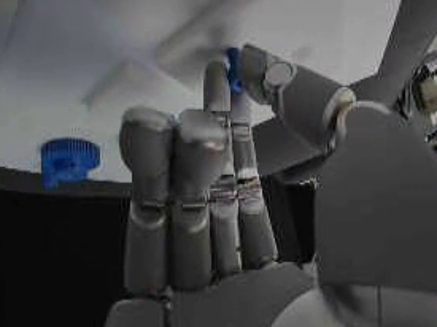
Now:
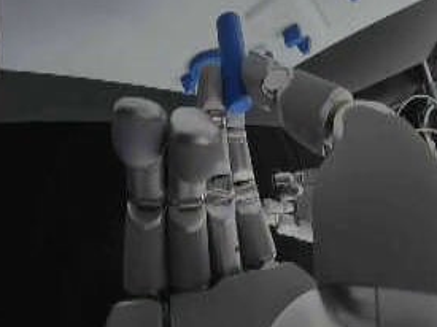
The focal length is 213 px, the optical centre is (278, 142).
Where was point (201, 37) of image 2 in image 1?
[41, 127]
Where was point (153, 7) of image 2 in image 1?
out of view
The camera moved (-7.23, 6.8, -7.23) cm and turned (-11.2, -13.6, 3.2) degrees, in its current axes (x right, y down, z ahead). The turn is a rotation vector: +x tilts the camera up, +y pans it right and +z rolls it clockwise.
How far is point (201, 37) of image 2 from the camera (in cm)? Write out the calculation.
Match in image 1: (41, 127)
Lens distortion: too large to triangulate
Depth ≈ 21.3 cm
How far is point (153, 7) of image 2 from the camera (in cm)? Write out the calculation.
Match in image 1: out of view, so can't triangulate
Depth ≈ 14.6 cm
